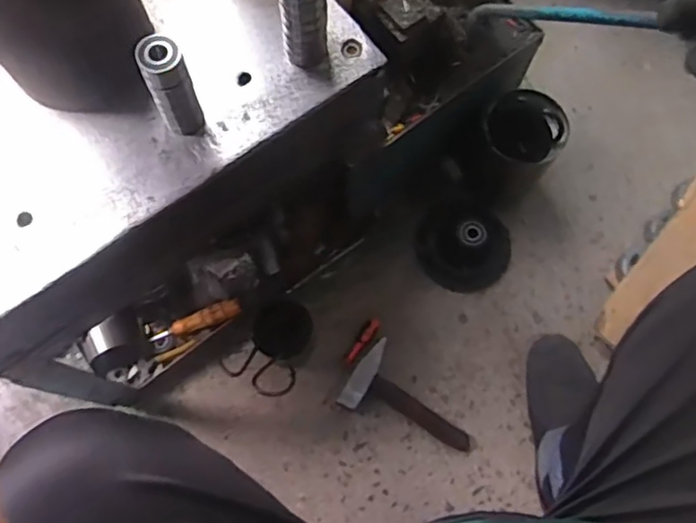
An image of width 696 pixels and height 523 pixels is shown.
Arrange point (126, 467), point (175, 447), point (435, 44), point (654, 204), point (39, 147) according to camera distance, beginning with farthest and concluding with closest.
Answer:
point (654, 204)
point (435, 44)
point (39, 147)
point (175, 447)
point (126, 467)

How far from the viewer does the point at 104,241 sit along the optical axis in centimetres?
50.8

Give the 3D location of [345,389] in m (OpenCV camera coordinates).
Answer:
(-0.003, 0.187, 0.882)

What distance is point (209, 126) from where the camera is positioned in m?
0.540

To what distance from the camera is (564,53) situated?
1.109 m

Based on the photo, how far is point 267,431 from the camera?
894 millimetres

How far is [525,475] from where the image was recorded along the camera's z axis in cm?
88.2

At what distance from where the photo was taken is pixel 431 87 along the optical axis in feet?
2.569

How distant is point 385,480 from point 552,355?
0.306m

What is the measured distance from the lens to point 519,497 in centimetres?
87.7

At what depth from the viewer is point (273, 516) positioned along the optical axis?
1.620 ft

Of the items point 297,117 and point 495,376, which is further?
point 495,376

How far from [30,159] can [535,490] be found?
77.0cm

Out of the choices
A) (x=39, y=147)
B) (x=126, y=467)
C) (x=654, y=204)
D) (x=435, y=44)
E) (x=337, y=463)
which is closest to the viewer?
(x=126, y=467)

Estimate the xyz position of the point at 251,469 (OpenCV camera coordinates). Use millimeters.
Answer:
(-140, 302, 877)

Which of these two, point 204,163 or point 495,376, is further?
point 495,376

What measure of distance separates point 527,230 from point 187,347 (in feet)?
1.881

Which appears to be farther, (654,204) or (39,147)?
(654,204)

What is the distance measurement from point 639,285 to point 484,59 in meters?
0.433

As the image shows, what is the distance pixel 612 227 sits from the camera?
101.5 cm

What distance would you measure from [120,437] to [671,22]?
451 mm

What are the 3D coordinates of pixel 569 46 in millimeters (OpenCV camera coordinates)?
(404, -392, 1103)
